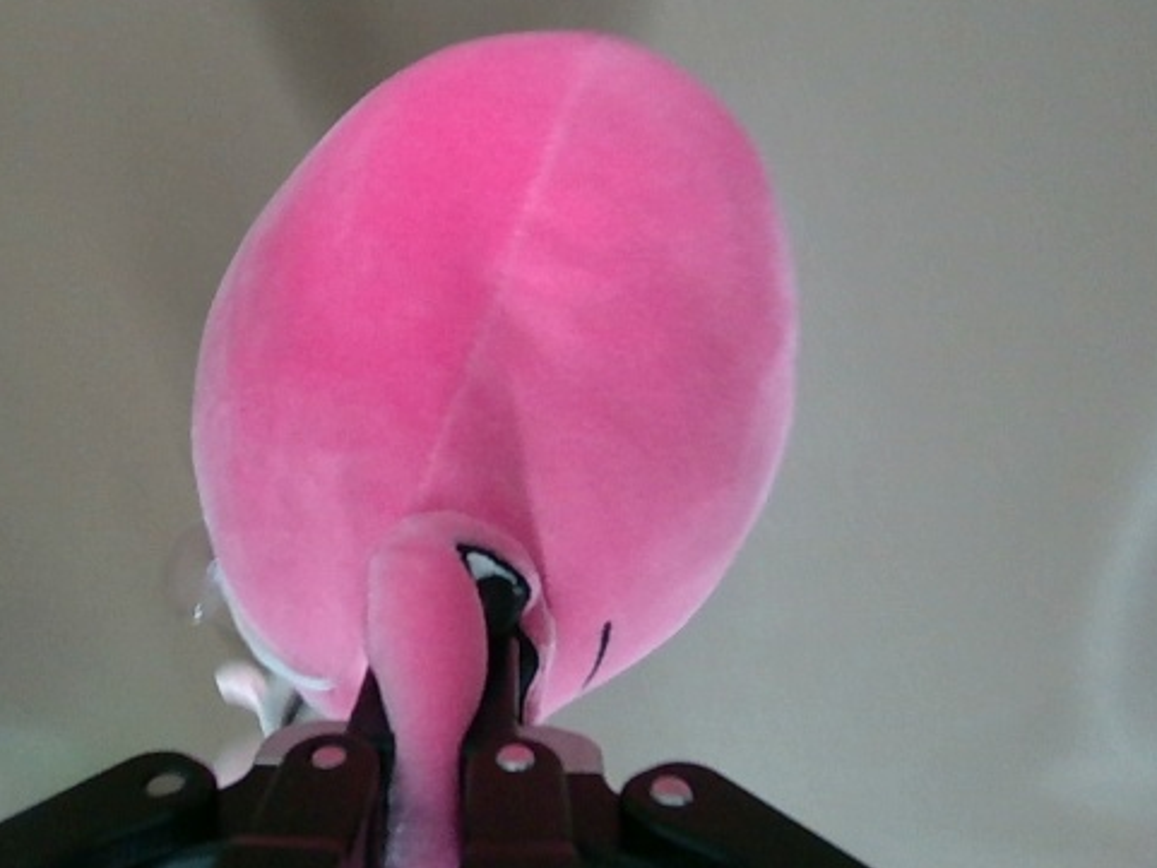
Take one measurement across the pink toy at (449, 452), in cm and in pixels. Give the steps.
Actual size: about 15.3 cm
Edges: (286, 674), (713, 96)
Size in pixels = sqrt((713 - 286)^2 + (674 - 96)^2) = 719 px
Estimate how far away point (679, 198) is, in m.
0.198
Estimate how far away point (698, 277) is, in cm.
19.2
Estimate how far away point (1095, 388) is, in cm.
44.7
